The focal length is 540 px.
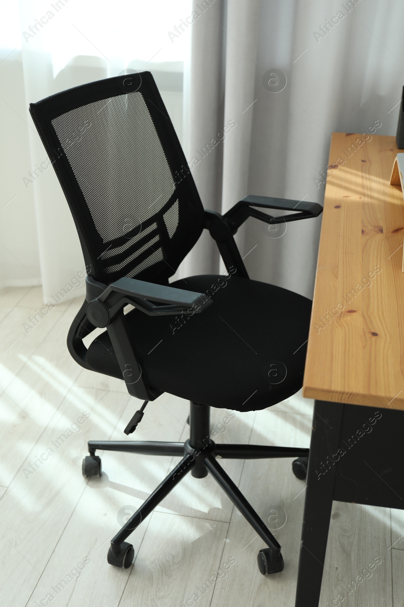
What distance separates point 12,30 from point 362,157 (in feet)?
5.02

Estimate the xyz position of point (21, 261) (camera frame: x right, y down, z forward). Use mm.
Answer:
(-900, -209, 2703)

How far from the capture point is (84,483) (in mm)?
1708

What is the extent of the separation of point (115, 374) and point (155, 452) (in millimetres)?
440

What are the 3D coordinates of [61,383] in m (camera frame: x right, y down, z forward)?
(-0.55, 0.31, 2.12)

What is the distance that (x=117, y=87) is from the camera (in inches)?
53.7

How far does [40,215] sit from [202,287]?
1.15 meters

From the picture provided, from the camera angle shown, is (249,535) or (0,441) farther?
(0,441)

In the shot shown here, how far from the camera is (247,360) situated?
1.28 metres

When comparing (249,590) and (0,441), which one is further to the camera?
(0,441)

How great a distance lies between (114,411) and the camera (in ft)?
6.53

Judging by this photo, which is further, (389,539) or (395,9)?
(395,9)

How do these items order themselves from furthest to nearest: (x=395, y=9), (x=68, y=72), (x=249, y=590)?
1. (x=68, y=72)
2. (x=395, y=9)
3. (x=249, y=590)

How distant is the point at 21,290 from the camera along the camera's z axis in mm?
2720

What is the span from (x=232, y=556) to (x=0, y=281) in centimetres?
182

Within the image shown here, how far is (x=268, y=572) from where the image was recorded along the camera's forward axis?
1.44m

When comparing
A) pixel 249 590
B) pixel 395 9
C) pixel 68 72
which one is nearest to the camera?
pixel 249 590

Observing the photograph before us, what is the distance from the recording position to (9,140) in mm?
2449

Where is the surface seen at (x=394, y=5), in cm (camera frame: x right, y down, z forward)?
(66, -102, 185)

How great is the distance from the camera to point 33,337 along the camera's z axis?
2.37 meters

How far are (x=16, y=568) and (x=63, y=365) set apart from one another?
2.88ft

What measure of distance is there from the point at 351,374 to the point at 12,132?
2.11 meters

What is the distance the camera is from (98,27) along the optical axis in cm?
214
